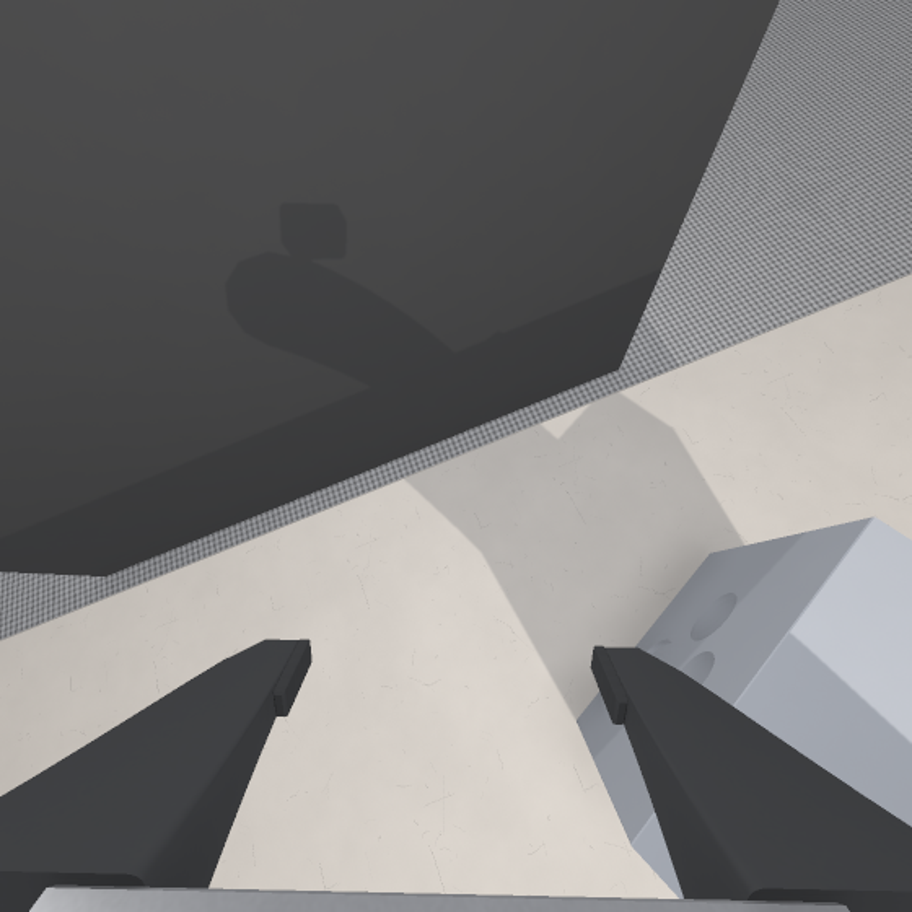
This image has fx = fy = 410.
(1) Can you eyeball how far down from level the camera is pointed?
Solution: 69 deg
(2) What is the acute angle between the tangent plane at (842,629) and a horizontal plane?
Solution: 0 deg
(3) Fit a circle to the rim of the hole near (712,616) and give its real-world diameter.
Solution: 35 mm
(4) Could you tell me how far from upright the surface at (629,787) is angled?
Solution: 0 deg
